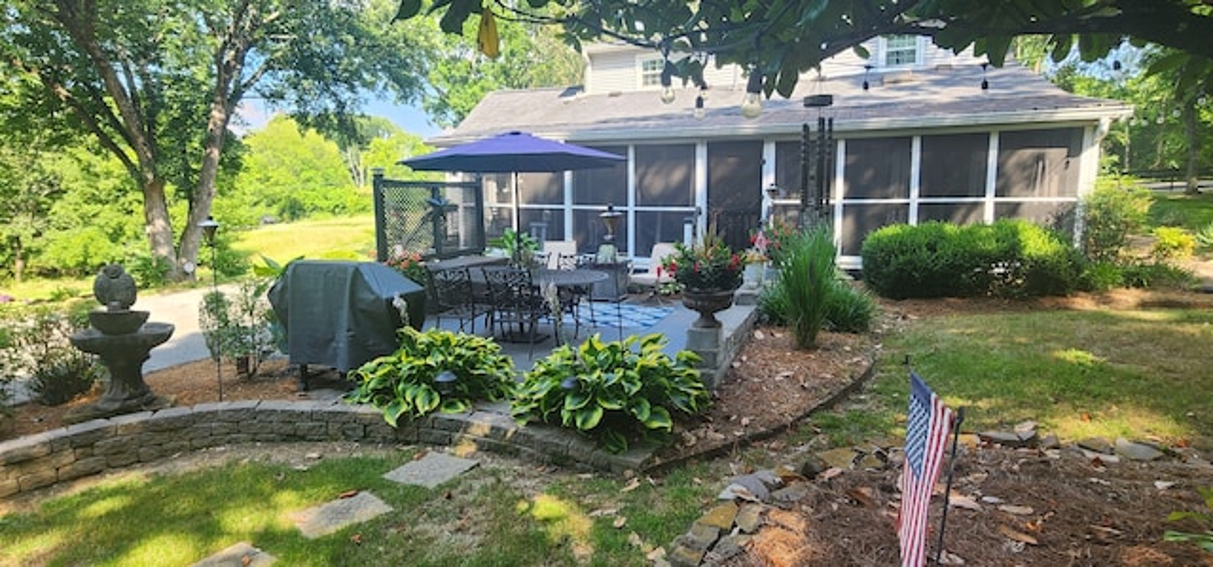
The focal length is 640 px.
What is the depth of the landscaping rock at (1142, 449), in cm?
339.6
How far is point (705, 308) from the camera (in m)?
4.289
